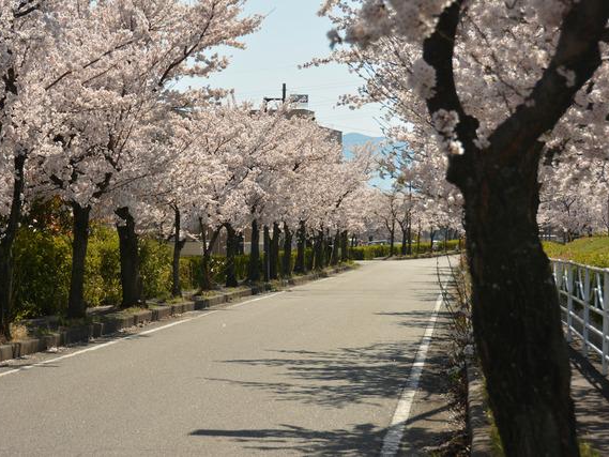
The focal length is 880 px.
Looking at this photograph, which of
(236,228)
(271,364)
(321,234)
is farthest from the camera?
(321,234)

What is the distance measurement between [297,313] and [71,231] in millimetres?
7054

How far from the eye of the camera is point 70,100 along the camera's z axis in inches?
620

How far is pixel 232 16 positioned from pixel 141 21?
101 inches

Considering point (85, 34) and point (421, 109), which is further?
point (85, 34)

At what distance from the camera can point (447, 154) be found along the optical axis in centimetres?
467

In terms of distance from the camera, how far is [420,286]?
1272 inches

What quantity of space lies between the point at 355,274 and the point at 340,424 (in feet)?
126

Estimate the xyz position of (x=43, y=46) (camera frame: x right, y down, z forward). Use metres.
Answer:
(-4.06, -2.83, 13.72)

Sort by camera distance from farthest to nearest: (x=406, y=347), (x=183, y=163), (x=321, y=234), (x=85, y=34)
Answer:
(x=321, y=234) → (x=183, y=163) → (x=85, y=34) → (x=406, y=347)

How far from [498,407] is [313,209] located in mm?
43743

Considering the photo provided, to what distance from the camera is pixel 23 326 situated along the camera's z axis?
1424 cm

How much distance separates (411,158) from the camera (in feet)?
50.9

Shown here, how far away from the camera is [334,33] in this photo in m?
4.82

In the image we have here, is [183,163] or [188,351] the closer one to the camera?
[188,351]

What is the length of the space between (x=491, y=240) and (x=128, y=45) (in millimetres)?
13302

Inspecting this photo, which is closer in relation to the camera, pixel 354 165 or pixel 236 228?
pixel 236 228

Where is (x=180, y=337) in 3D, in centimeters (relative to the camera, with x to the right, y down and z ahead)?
(-213, 188, 1518)

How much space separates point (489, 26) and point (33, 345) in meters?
9.17

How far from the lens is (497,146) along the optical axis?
14.6 ft

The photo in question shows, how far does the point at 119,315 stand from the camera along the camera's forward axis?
18.0 metres

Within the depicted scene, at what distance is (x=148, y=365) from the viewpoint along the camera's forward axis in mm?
11555

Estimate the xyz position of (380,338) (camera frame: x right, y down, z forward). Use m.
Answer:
(1.28, 1.85, 14.87)
